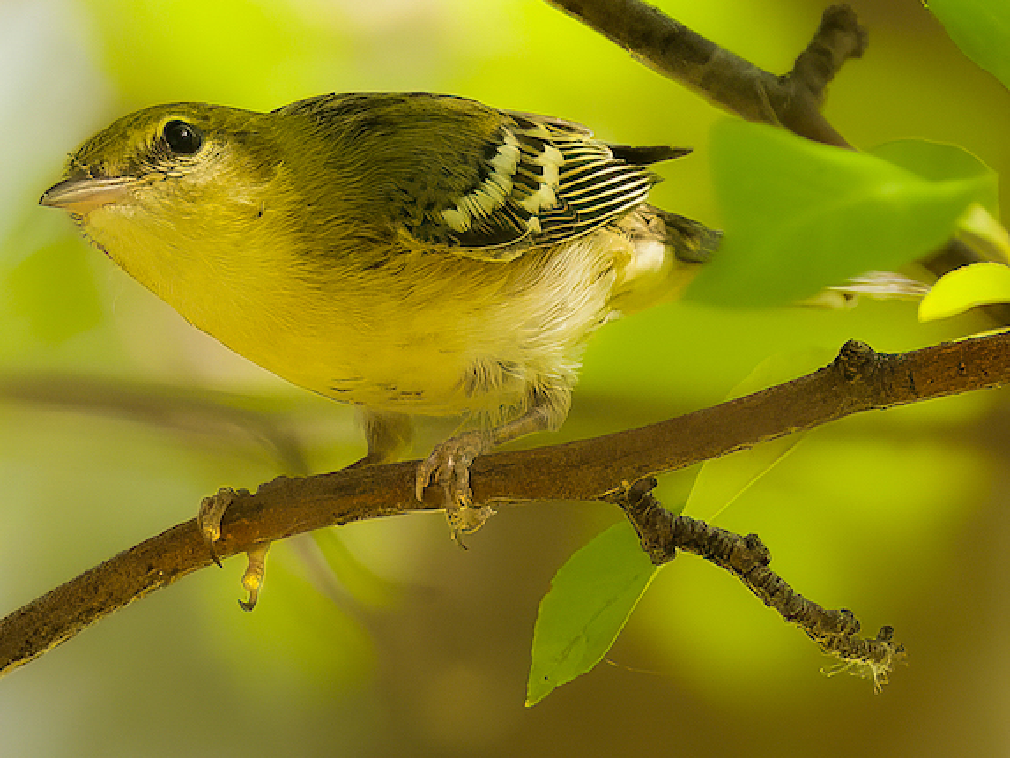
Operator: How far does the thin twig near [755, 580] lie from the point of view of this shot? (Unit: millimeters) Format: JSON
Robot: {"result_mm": 229}
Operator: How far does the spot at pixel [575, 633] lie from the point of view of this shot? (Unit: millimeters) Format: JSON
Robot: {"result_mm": 239}
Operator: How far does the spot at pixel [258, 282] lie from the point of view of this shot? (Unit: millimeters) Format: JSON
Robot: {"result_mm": 280}
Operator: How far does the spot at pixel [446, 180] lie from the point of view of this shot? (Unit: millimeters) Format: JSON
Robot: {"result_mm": 299}
